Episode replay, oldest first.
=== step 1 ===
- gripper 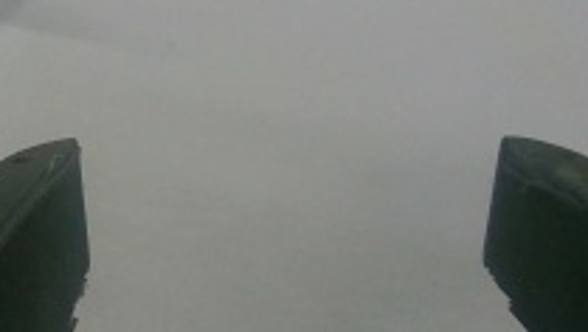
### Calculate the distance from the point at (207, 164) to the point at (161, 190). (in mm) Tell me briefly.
It's about 16 mm.

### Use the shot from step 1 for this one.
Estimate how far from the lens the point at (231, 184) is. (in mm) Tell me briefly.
The camera is 187 mm from the point at (231, 184).

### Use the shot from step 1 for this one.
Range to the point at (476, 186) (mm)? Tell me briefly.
About 191 mm from the camera.

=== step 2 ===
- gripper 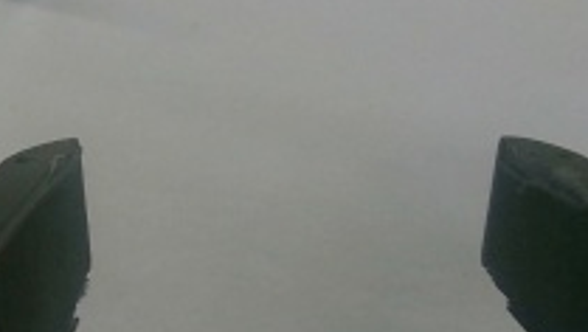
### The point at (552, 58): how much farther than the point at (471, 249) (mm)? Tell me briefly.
Looks like 43 mm.

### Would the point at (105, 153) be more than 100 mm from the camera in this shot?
yes

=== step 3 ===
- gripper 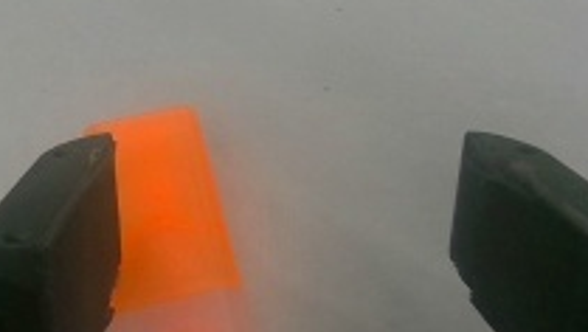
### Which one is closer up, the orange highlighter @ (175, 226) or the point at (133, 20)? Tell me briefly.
Should be the orange highlighter @ (175, 226).

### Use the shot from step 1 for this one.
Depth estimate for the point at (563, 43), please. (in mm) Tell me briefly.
Its depth is about 230 mm.

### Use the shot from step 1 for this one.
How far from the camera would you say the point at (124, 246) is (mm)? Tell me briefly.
172 mm or so.

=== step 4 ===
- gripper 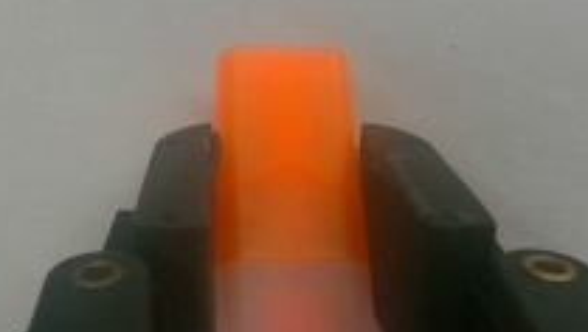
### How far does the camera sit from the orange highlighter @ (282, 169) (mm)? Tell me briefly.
92 mm or so.

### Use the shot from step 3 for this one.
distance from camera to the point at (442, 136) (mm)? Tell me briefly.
About 141 mm.

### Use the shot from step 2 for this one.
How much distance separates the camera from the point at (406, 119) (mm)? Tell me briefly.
Close to 196 mm.

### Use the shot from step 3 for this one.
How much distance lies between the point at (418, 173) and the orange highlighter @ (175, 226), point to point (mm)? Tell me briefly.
55 mm or so.

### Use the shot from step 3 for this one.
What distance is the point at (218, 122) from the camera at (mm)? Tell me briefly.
It's about 139 mm away.

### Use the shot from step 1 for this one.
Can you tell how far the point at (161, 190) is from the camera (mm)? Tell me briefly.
Roughly 184 mm.

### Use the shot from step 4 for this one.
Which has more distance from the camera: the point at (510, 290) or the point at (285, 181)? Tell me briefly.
The point at (285, 181) is the more distant one.

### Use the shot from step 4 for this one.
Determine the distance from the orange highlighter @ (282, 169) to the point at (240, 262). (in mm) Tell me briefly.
Roughly 16 mm in a straight line.

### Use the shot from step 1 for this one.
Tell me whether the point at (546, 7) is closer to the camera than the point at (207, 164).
no

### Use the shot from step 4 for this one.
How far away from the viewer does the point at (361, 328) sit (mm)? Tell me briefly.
Approximately 84 mm.

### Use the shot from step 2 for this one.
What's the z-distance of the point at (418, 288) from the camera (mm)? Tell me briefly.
About 163 mm from the camera.

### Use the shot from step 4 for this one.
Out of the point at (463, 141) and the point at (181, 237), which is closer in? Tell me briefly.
Pretty sure it's the point at (181, 237).

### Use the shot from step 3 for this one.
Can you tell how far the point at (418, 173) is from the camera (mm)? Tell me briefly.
Estimated at 136 mm.

